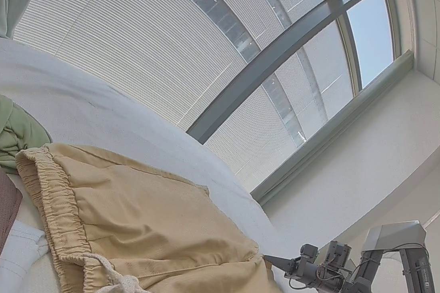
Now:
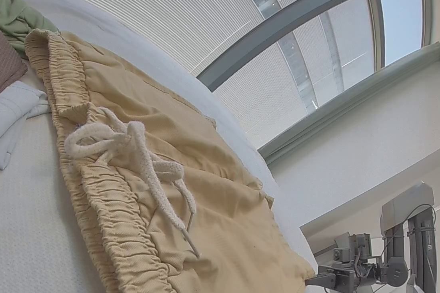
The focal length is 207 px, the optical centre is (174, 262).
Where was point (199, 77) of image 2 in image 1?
[189, 131]
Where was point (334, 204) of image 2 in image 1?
[333, 234]
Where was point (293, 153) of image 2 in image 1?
[286, 190]
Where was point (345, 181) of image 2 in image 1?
[340, 210]
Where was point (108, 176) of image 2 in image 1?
out of view
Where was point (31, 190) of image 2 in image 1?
out of view
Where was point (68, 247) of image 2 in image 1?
out of view
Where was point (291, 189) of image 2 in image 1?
[288, 227]
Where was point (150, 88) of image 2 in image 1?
[142, 178]
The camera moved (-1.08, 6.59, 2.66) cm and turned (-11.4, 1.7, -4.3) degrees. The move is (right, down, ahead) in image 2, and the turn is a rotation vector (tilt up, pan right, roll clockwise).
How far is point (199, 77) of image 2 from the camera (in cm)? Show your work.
Same point in image 1: (189, 131)
Lens distortion: too large to triangulate
Depth ≈ 111.0 cm
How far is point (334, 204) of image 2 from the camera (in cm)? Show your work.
Same point in image 1: (333, 234)
Lens distortion: too large to triangulate
Depth ≈ 157.9 cm
